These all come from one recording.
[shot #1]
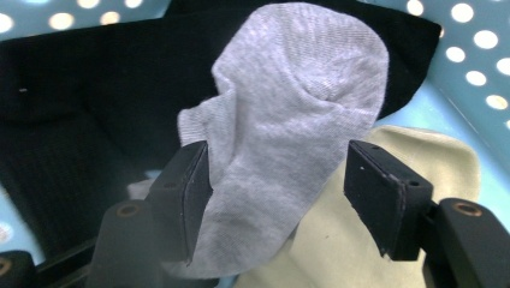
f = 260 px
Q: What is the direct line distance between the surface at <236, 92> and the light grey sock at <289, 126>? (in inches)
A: ~1.1 inches
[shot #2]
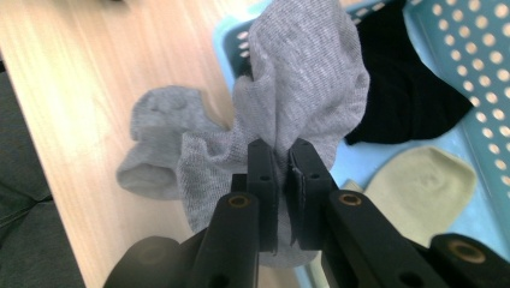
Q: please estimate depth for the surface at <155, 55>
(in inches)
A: ~10.2 inches
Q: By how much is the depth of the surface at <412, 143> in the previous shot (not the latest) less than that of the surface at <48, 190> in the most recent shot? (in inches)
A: 10.0 inches
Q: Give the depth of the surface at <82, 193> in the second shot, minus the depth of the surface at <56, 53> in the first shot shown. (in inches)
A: 5.5 inches
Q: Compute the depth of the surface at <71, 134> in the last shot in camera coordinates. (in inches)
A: ~10.1 inches
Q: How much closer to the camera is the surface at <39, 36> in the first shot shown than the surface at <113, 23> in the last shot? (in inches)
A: 6.0 inches
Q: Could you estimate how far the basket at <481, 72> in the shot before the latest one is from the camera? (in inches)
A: ~4.8 inches
